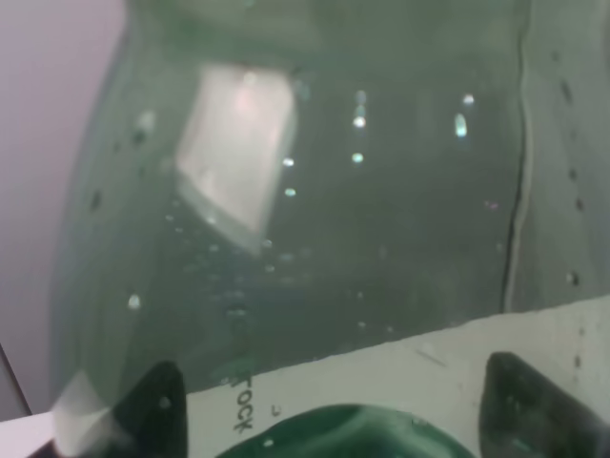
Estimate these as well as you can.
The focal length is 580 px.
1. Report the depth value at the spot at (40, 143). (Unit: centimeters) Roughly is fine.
about 31 cm
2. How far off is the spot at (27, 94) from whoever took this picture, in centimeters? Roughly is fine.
about 29 cm
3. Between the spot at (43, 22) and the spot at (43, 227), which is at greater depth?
the spot at (43, 227)
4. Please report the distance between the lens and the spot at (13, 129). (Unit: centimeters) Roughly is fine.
about 30 cm
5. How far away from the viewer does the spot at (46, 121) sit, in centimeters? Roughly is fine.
about 30 cm
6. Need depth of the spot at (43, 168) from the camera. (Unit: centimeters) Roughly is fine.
about 31 cm
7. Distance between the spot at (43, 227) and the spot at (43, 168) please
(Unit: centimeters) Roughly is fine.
about 3 cm
